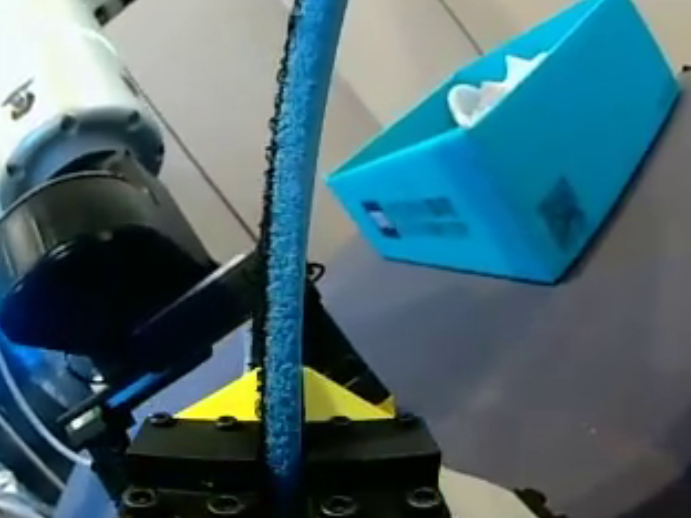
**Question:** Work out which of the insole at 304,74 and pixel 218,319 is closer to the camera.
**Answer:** Pretty sure it's the insole at 304,74.

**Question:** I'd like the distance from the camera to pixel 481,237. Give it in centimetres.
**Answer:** It's roughly 39.0 cm from the lens.

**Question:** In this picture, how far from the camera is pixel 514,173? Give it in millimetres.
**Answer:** Approximately 319 mm.

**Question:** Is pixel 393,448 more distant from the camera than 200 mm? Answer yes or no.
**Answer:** No

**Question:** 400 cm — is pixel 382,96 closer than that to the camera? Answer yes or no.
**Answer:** Yes

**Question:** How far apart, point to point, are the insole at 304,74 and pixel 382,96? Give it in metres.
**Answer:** Estimated: 1.828 m.

